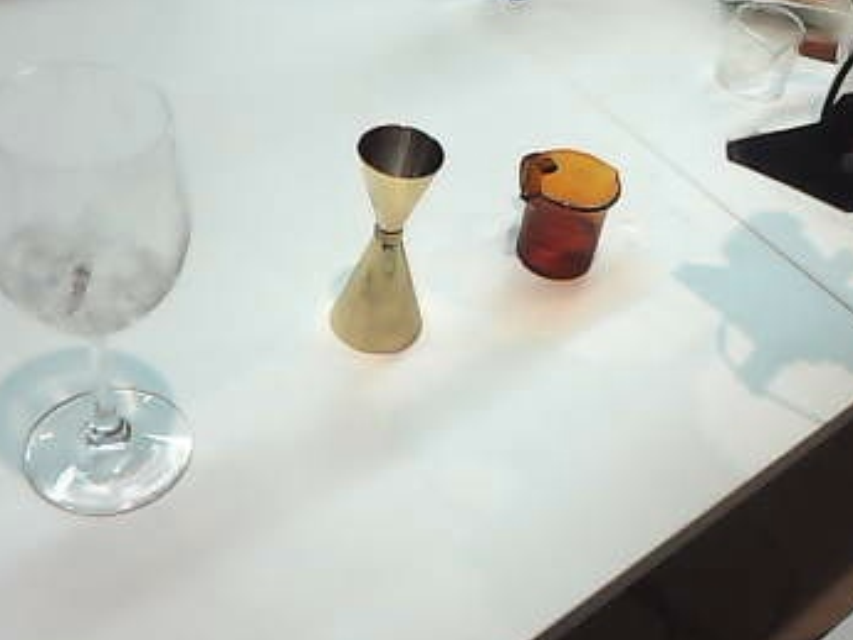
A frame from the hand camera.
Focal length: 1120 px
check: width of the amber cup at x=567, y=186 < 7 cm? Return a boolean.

true

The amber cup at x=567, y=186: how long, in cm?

8.0 cm.

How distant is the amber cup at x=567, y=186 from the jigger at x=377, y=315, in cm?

Approximately 14.1 cm.

